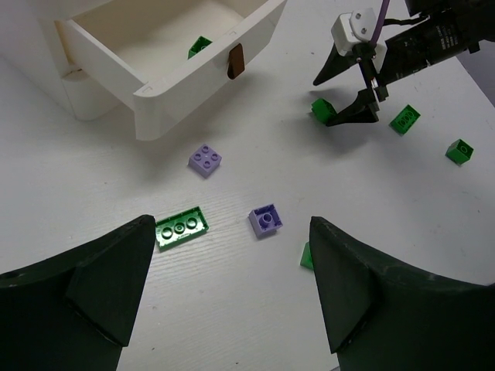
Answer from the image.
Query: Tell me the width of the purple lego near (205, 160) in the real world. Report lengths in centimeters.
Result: 3.4 centimeters.
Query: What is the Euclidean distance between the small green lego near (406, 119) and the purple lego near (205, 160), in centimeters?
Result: 39.2 centimeters.
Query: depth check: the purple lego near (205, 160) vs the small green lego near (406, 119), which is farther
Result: The small green lego.
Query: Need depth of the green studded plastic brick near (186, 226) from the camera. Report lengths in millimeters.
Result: 374 millimeters.
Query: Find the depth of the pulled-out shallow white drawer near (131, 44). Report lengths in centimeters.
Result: 36.3 centimeters.
